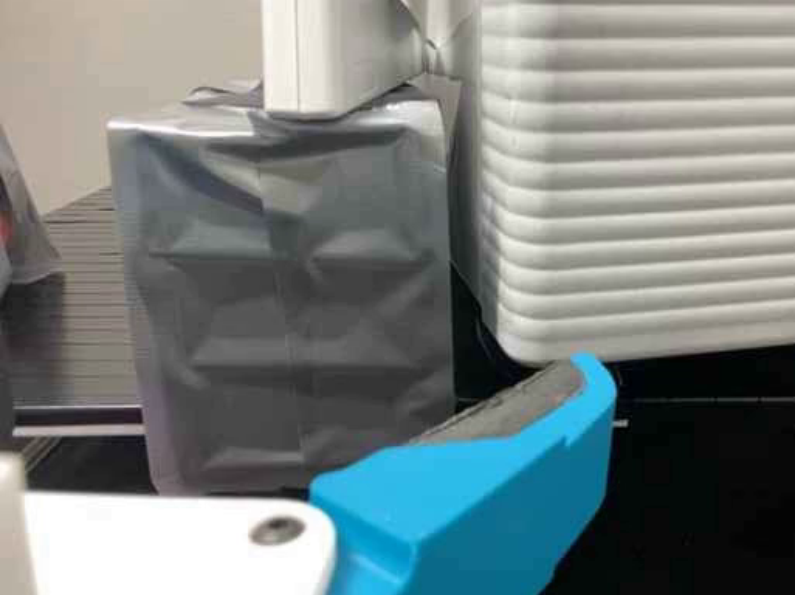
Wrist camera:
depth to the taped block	20.0 cm
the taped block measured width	9.4 cm
